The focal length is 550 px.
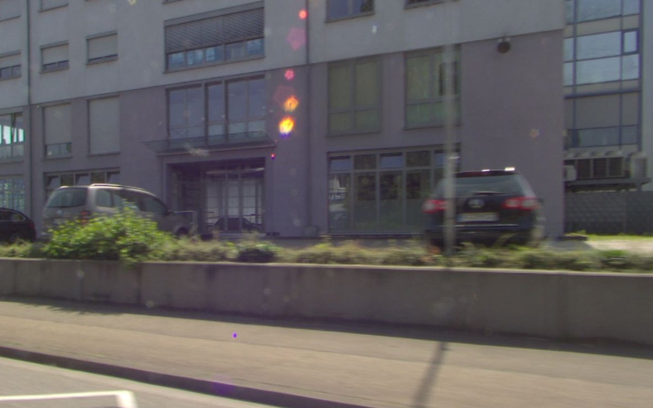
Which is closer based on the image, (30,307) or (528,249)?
(528,249)

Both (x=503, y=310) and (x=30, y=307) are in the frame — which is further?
(x=30, y=307)

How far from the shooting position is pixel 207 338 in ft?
24.1

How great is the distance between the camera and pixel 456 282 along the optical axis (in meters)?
7.59

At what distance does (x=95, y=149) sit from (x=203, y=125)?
6.09m

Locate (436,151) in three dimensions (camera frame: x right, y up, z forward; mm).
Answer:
(3891, 1790, 20850)

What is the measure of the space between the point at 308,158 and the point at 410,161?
479cm

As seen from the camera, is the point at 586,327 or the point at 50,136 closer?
the point at 586,327

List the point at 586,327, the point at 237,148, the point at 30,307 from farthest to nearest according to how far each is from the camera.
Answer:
the point at 237,148 > the point at 30,307 > the point at 586,327

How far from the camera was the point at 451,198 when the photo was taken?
8206 mm

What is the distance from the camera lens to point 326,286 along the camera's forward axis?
8309mm

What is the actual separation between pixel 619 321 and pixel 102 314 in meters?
7.65

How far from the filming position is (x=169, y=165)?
79.4ft

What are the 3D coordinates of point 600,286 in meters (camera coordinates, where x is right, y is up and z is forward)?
(3.20, -0.95, 6.97)

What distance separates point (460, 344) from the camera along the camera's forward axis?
712 cm

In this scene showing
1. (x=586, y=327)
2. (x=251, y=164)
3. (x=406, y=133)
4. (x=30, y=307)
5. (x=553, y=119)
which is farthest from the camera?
(x=251, y=164)

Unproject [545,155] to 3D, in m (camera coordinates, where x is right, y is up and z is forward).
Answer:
(7.11, 1.51, 19.48)

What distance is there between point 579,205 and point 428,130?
830 centimetres

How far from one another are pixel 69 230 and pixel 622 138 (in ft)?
91.6

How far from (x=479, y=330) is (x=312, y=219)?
14.7 m

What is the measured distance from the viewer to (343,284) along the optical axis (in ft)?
26.8

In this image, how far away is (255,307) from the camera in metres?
8.72

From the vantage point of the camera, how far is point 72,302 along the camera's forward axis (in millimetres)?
10302
